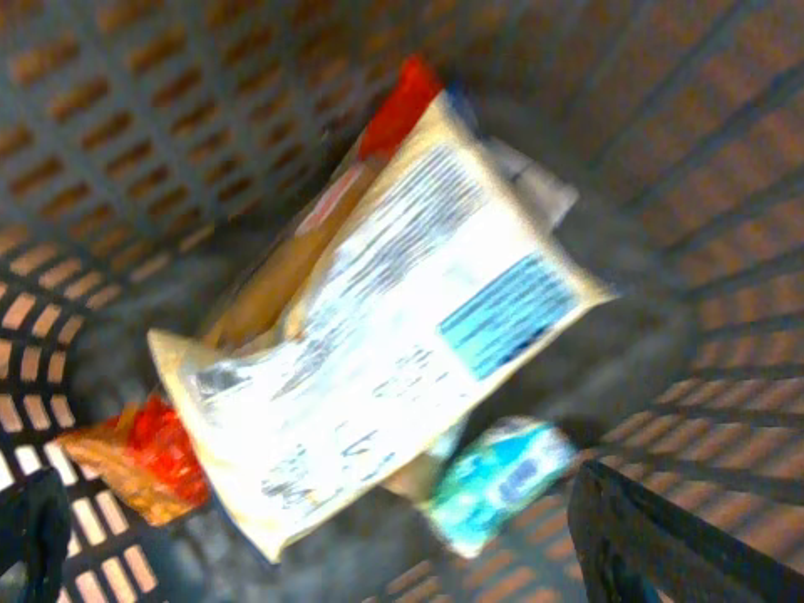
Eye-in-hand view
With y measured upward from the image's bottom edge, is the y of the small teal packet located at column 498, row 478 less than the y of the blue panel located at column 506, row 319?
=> Yes.
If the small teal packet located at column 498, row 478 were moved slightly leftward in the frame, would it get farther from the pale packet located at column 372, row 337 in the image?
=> No.
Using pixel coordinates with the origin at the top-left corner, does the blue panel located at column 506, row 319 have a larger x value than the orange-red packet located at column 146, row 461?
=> Yes.
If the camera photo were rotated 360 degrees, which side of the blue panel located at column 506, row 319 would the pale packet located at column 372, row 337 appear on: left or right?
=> Left.
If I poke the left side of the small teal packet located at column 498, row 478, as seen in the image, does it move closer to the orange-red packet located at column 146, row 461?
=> No.
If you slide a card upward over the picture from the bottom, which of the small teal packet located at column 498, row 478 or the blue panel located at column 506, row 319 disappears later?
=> The blue panel.
